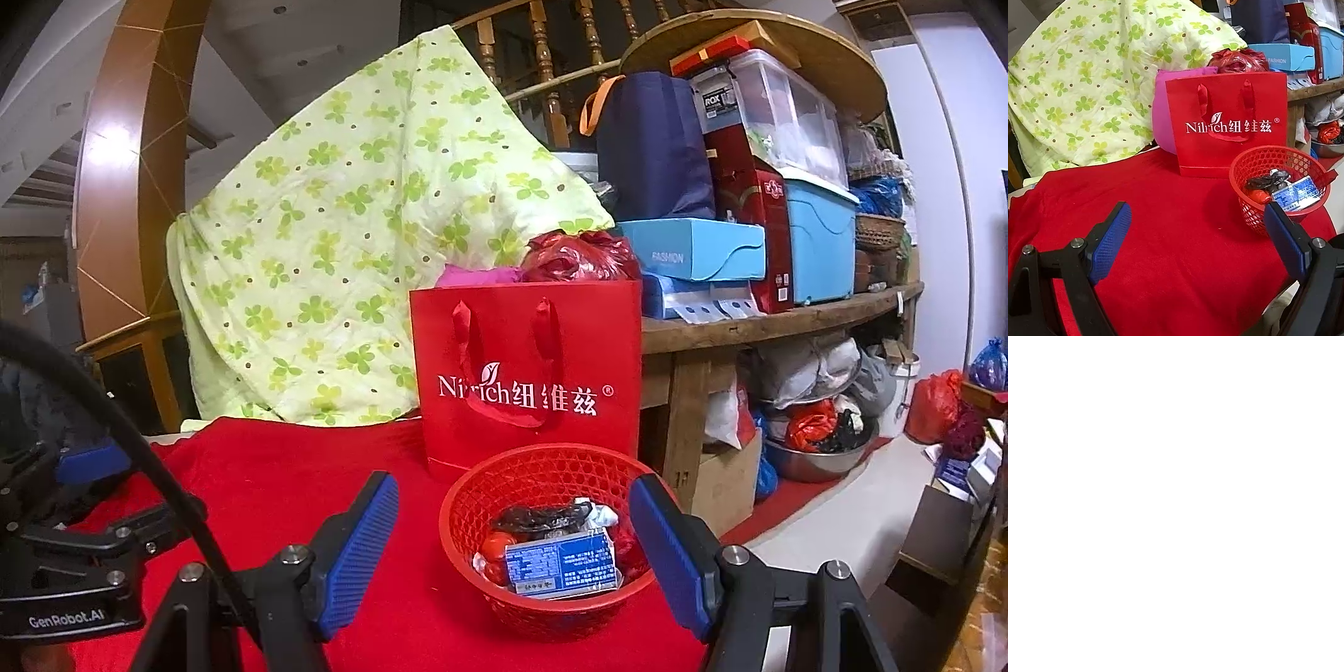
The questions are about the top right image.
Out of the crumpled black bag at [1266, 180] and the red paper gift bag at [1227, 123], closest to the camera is the crumpled black bag.
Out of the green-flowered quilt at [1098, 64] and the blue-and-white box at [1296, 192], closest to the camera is the blue-and-white box.
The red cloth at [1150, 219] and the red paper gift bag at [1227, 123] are 349 mm apart.
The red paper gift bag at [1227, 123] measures 339 mm across.
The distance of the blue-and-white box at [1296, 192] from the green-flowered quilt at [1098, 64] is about 1156 mm.
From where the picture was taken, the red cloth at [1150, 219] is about 499 mm away.
